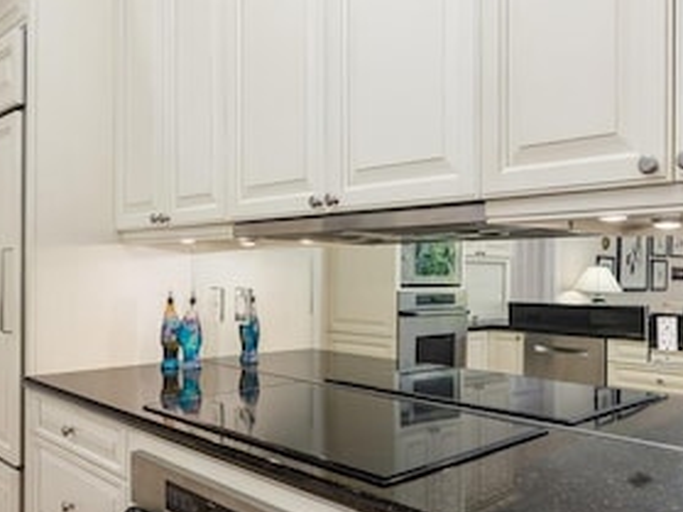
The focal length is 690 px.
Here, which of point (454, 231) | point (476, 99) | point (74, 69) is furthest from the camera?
point (74, 69)

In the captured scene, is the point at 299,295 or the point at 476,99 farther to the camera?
the point at 299,295

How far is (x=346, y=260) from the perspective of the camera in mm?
2258

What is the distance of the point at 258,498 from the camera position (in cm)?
138

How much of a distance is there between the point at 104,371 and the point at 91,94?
3.17 feet

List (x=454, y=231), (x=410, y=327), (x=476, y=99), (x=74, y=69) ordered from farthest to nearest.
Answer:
(x=74, y=69) > (x=410, y=327) > (x=454, y=231) > (x=476, y=99)

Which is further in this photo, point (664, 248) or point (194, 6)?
point (194, 6)

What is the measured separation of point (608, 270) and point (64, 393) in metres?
1.57

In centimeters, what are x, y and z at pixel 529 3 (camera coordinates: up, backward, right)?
(48, -130, 36)

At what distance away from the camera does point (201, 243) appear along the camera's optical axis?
2496 millimetres

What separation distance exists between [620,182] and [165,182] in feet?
4.97

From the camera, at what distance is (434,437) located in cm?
143

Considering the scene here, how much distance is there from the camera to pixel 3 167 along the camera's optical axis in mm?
2518

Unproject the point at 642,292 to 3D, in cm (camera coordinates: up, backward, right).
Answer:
(-8, -148, 68)

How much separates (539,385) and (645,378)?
283 millimetres

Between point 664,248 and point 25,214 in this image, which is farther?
point 25,214

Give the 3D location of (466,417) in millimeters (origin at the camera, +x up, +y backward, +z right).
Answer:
(-388, -1600, 303)

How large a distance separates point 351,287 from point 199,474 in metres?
0.92

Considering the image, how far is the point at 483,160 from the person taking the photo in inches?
54.6

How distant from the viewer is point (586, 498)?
41.6 inches

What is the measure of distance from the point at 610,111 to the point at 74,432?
170 centimetres

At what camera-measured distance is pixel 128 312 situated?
256 centimetres

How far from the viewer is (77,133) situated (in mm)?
2466
